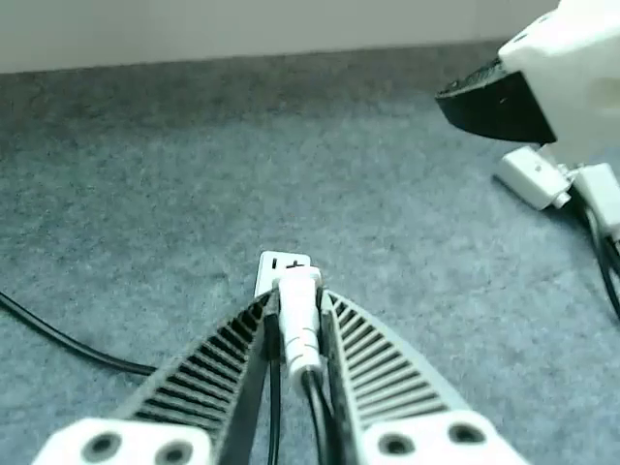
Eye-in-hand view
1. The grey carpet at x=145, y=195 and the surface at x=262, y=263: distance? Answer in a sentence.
The straight-line distance between the grey carpet at x=145, y=195 and the surface at x=262, y=263 is 0.11 meters.
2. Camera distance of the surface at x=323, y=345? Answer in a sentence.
The camera sees the surface at x=323, y=345 at a depth of 0.11 meters.
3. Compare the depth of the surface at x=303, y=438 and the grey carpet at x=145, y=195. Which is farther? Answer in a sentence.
Given the surface at x=303, y=438 and the grey carpet at x=145, y=195, the farther one from the lens is the grey carpet at x=145, y=195.
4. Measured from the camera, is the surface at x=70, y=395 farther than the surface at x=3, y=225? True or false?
False
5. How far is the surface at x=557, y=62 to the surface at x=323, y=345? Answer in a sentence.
From the surface at x=557, y=62 to the surface at x=323, y=345 it is 0.09 meters.
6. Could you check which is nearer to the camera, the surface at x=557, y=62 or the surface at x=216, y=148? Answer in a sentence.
The surface at x=557, y=62 and the surface at x=216, y=148 differ in depth, and the closer of them is the surface at x=557, y=62.
